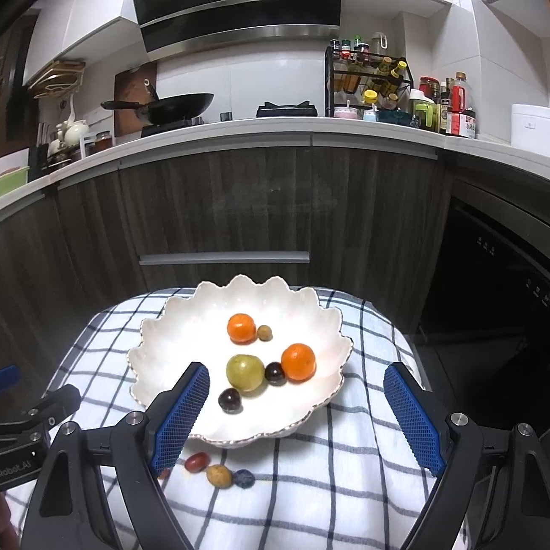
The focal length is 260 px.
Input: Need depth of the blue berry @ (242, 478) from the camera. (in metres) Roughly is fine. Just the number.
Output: 0.21
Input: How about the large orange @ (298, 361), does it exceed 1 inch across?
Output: yes
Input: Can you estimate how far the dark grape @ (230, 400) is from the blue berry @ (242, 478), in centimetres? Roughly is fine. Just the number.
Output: 9
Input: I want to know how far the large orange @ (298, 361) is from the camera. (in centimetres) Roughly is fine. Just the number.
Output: 31
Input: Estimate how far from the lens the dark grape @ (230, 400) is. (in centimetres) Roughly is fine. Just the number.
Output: 28
